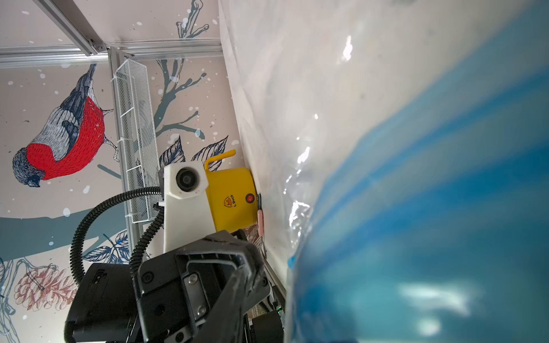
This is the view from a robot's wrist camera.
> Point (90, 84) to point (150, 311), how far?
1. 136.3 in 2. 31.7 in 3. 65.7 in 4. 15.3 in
2
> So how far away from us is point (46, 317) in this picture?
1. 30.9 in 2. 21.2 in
2
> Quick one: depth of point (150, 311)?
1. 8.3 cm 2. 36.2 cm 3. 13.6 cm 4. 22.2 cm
3
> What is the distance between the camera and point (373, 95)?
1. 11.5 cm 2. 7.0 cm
2
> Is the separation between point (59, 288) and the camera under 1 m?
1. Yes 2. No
1
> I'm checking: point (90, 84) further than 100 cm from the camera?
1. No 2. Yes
1
